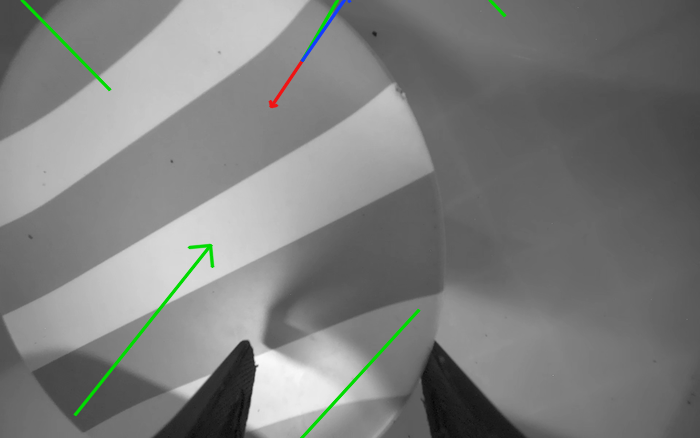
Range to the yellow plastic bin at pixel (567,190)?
11.2 cm
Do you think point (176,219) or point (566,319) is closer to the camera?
point (176,219)
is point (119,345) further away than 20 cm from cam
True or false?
false
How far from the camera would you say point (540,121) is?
11.1 cm
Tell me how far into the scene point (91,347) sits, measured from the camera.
11.2 cm
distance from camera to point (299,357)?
9.5 cm
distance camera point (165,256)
9.8 cm
